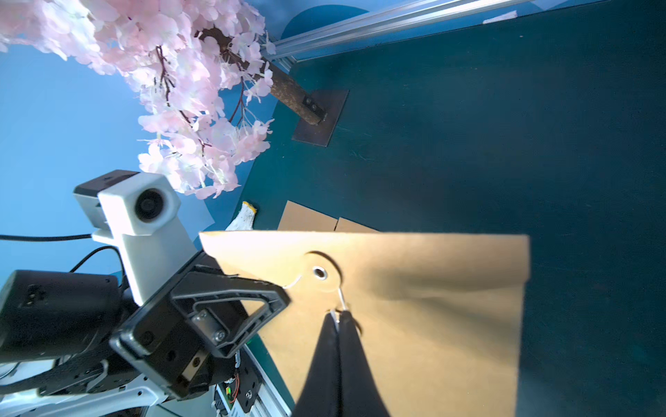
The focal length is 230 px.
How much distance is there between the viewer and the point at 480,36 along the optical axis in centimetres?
41.1

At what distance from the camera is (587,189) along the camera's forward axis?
274 mm

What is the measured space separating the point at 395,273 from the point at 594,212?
1.025 ft

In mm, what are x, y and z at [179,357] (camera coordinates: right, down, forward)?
(-108, 105, 162)

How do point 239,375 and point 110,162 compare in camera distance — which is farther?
point 110,162

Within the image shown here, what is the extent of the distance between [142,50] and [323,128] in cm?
36.6

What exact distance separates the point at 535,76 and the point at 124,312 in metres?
0.561

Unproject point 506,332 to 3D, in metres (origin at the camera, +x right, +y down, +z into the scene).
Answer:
(0.075, 0.055, 0.101)

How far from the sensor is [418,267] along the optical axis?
0.100 meters

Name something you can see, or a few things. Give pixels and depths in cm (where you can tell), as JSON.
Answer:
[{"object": "white string", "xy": [341, 297]}, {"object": "round eyelet disc", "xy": [319, 272], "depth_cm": 12.8}, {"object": "dark base plate", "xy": [321, 133], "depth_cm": 59.2}]

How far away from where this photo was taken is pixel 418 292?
4.22 inches

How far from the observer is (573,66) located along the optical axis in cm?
31.7

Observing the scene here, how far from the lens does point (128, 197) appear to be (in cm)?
13.9

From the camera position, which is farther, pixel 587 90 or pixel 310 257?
pixel 587 90

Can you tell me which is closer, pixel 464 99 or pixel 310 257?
pixel 310 257

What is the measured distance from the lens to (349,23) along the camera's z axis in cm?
52.4

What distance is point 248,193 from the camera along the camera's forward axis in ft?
2.395

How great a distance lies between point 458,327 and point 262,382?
528 mm
